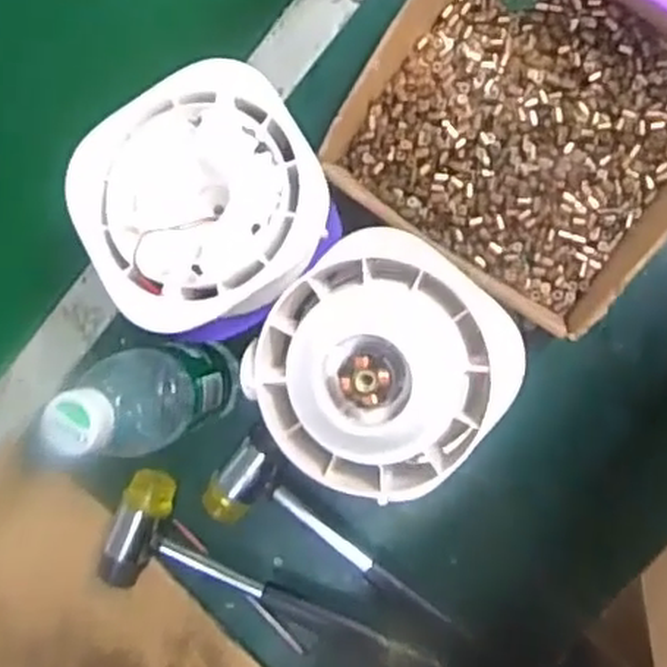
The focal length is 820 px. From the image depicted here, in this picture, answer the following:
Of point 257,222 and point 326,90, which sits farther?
point 326,90

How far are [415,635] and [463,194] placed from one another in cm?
30.1

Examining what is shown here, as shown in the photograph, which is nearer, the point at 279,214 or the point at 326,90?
the point at 279,214

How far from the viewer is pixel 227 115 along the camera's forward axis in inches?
18.50

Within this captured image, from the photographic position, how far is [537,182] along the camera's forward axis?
512mm

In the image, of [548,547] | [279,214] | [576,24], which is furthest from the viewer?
[548,547]

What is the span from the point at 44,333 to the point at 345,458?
11.83 inches

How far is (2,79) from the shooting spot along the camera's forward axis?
37.39 inches

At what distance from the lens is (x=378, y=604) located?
582 mm

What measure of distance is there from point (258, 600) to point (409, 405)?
0.815ft

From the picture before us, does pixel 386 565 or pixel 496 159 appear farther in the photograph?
pixel 386 565

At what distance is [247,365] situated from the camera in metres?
0.459

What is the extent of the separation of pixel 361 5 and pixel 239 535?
1.277 ft

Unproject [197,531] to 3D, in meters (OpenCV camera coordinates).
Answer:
(-0.098, 0.143, 0.612)

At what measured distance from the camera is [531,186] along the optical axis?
20.23 inches

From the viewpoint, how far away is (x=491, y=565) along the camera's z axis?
57.0 centimetres

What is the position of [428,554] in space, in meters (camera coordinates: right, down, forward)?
(0.067, 0.155, 0.584)

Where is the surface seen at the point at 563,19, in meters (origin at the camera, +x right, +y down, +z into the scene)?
(0.149, -0.204, 0.510)

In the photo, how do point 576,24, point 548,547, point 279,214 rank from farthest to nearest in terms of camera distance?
point 548,547 → point 576,24 → point 279,214

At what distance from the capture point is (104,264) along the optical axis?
474mm

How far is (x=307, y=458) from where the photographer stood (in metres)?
0.453

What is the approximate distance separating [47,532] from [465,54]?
0.464 meters

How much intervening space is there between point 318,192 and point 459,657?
12.77 inches
